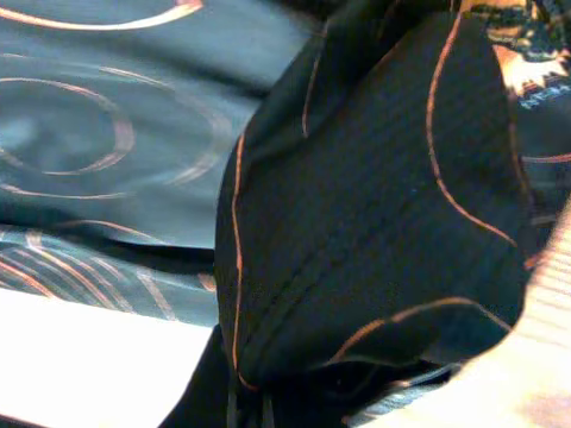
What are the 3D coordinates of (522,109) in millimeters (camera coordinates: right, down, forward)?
(78, -34, 135)

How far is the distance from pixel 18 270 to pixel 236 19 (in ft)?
0.55

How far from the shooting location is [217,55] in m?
0.13

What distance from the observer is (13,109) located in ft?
0.48

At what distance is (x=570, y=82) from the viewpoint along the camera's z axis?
0.426ft

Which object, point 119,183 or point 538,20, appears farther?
point 119,183

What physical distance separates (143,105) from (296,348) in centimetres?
11.3

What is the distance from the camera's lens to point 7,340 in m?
0.22

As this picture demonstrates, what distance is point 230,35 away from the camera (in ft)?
0.41

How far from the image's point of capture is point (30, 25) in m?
0.13

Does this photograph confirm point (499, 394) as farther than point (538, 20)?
Yes

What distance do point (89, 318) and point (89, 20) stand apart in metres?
0.15

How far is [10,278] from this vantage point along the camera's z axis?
0.631 ft

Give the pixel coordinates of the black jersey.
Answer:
(382,202)

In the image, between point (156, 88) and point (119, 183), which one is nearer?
point (156, 88)

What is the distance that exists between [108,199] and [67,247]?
0.119 feet

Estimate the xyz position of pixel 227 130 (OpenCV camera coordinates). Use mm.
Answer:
(-22, -32, 146)

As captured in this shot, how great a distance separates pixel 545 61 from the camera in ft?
0.42
